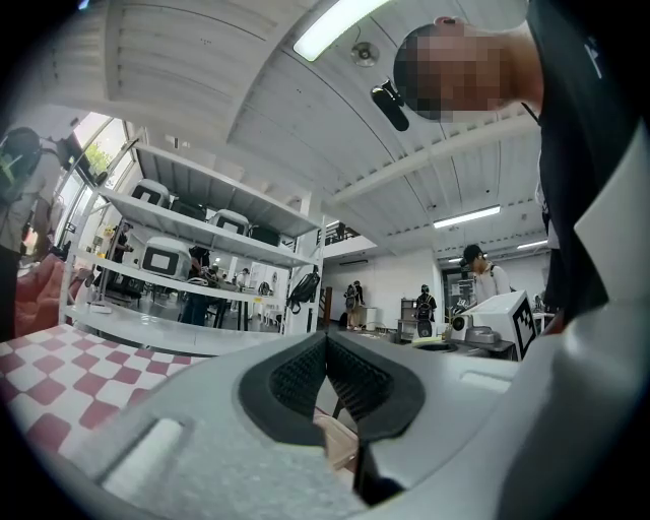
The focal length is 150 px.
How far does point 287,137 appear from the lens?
1689 mm

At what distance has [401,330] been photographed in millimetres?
4155

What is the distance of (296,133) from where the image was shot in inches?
64.22

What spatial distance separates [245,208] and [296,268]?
98.6cm

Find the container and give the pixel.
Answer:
(333, 440)

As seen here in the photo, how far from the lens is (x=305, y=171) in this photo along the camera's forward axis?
2269 millimetres

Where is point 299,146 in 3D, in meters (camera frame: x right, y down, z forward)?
(-0.357, -1.542, 1.831)

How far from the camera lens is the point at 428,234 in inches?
143.01

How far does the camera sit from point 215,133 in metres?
1.413

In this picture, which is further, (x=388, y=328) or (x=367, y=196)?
(x=388, y=328)

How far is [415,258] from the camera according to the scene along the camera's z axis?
4.601 meters

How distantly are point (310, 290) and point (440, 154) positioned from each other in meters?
2.282

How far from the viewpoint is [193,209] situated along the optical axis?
1.005 meters

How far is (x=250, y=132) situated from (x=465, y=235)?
5359mm

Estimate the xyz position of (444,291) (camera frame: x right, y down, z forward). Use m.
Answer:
(5.371, 1.530, 5.802)

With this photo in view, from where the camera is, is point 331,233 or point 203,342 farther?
point 331,233

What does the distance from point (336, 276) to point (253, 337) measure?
203.01 inches

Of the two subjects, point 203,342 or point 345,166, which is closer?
point 203,342
